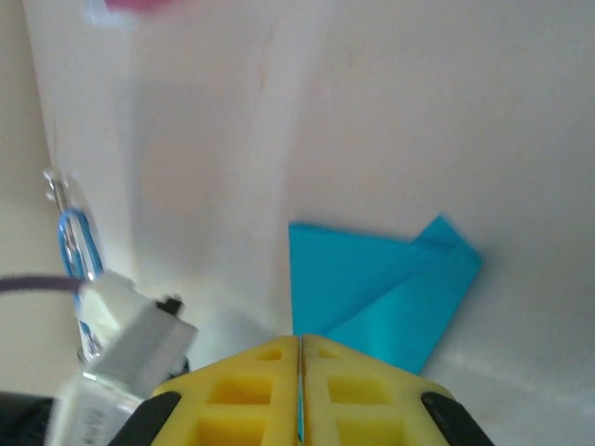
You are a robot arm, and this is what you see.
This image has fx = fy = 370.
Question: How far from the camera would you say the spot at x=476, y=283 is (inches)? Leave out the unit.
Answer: 4.4

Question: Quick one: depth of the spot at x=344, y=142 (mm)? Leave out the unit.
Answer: 140

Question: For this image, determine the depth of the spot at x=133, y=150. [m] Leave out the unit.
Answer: 0.305

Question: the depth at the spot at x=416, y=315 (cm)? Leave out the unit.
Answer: 12.7

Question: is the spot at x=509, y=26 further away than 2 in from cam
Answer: yes

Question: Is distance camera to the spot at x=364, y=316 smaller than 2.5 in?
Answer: no

